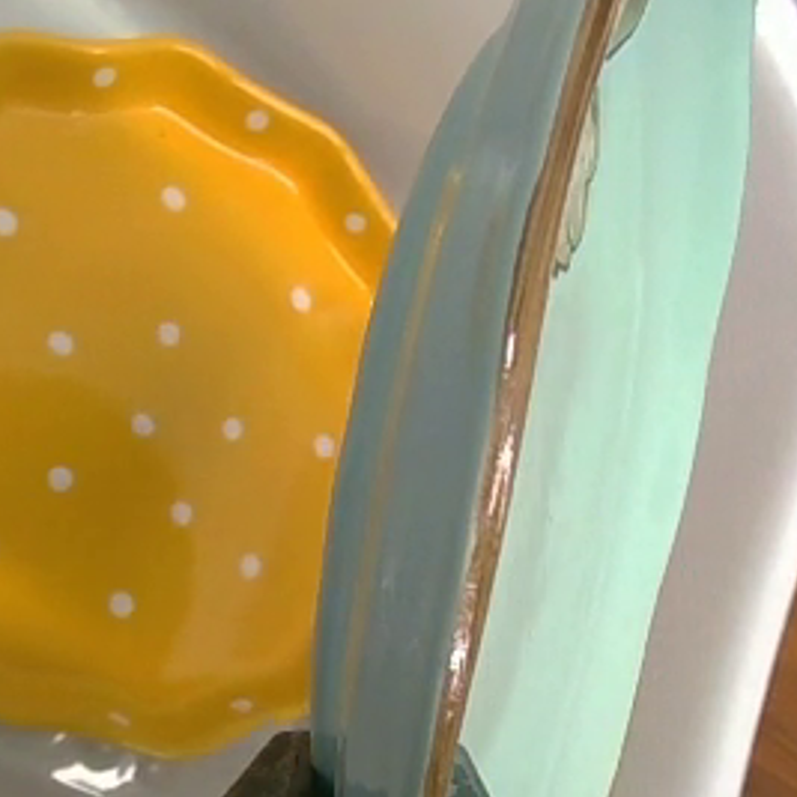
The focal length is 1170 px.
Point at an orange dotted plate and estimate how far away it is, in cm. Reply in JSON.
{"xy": [61, 416], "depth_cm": 30.9}
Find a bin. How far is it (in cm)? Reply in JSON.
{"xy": [792, 446], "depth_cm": 30.2}
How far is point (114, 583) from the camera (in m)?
0.32
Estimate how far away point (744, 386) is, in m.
0.32
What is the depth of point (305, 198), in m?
0.36
